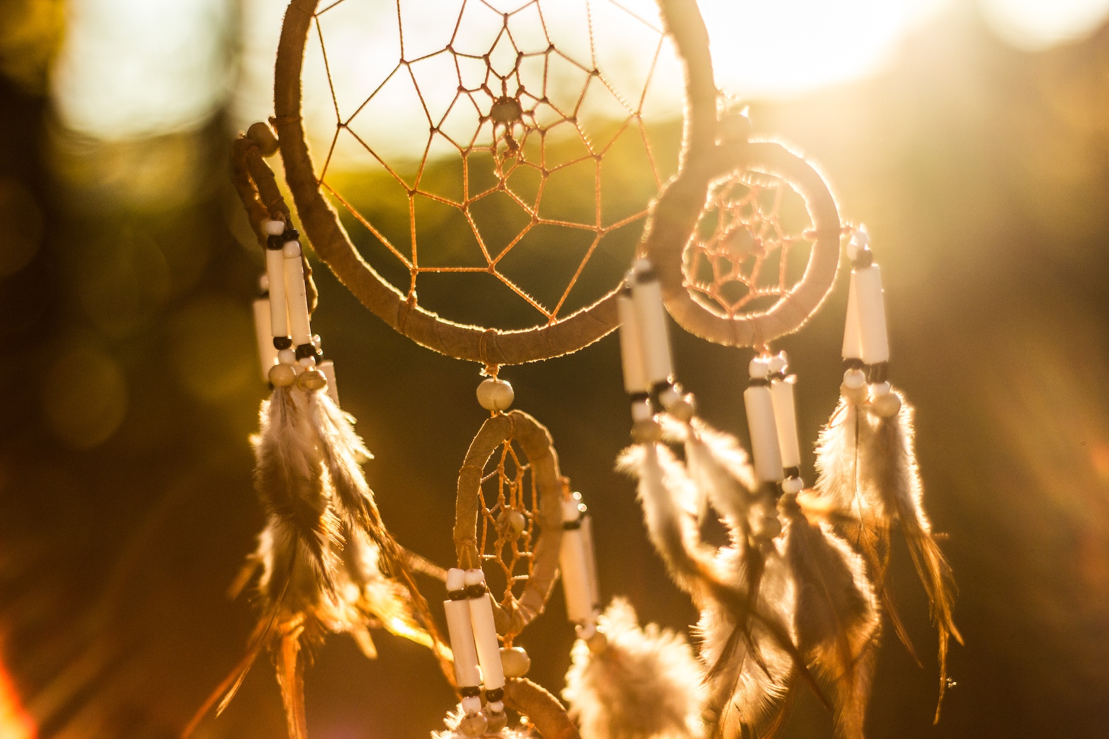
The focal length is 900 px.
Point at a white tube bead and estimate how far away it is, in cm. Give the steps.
Location: (574, 567)
Opposite edges: (568, 500), (580, 622)
Span in the image = √((580 − 568)² + (622 − 500)²) = 123 px
Physical span ≈ 3.5 cm
Depth = focal length × physical span ÷ span in the image = 900 × 3.5 ÷ 123 = 25.6 cm
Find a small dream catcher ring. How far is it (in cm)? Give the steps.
Location: (510, 515)
Opposite edges: (508, 413), (510, 641)
Span in the image = √((510 − 508)² + (641 − 413)²) = 228 px
Physical span ≈ 6.8 cm
Depth = focal length × physical span ÷ span in the image = 900 × 6.8 ÷ 228 = 26.8 cm
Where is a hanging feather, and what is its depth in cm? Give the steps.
Location: (883, 501)
Opposite edges: (845, 399), (938, 719)
Span in the image = √((938 − 845)² + (719 − 399)²) = 333 px
Physical span ≈ 8.2 cm
Depth = focal length × physical span ÷ span in the image = 900 × 8.2 ÷ 333 = 22.2 cm
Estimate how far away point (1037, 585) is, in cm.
38.9
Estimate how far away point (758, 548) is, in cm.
21.5
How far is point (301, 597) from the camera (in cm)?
22.2
